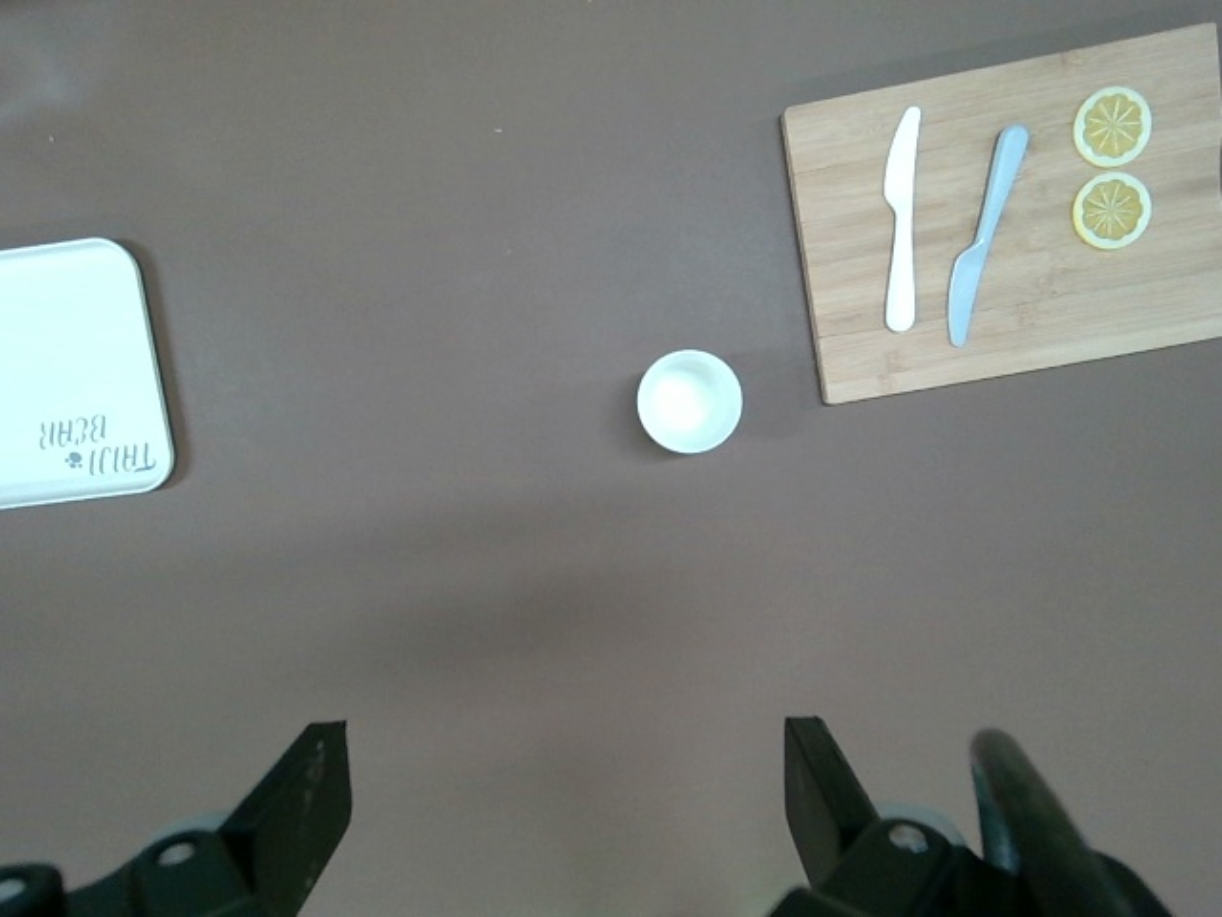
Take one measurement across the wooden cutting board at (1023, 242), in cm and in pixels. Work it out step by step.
Physical size ≈ 23.9 cm
Edge pixels: (992, 67), (1046, 368)
Size in pixels = sqrt((1046 - 992)^2 + (368 - 67)^2) = 306 px
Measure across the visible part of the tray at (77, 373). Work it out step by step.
Physical size ≈ 22.4 cm
Edge pixels: (86, 239), (86, 497)
Size in pixels = 497 - 239 = 258 px
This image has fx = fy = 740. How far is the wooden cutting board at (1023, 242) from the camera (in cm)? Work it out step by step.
Depth = focal length * physical size / size in pixels = 740 * 23.9 / 306 = 57.8 cm
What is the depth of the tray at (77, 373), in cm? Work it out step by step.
Depth = focal length * physical size / size in pixels = 740 * 22.4 / 258 = 64.2 cm
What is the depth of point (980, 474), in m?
0.620
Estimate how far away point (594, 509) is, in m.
0.640
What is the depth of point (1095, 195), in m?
0.578
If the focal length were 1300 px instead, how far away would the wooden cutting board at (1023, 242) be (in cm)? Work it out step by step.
Depth = focal length * physical size / size in pixels = 1300 * 23.9 / 306 = 101.5 cm
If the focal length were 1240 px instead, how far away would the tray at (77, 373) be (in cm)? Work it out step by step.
Depth = focal length * physical size / size in pixels = 1240 * 22.4 / 258 = 107.7 cm
